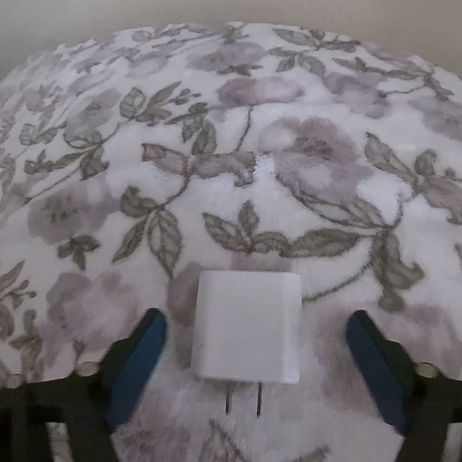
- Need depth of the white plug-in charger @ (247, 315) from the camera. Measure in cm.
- Approx. 10.1 centimetres.
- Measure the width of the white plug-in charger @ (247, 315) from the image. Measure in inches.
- Approx. 1.5 inches.
